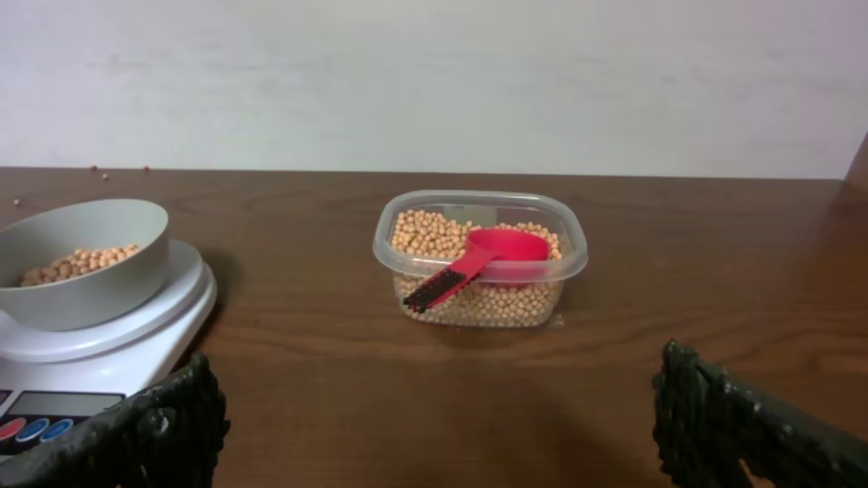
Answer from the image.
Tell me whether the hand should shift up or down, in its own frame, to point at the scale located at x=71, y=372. Shift down.
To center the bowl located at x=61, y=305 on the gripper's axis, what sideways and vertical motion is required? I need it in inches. Move the gripper 8.9in left and 3.0in down.
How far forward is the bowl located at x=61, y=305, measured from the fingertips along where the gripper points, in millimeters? Approximately 152mm.
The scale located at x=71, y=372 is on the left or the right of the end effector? I'd say left.
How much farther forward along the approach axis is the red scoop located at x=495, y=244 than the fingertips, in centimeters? The red scoop located at x=495, y=244: 23.4cm.
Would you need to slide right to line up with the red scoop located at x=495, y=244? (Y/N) Y
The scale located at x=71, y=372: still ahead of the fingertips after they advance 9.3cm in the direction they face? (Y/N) Y
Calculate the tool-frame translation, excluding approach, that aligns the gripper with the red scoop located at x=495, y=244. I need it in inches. It's 1.9in right and 2.8in down.
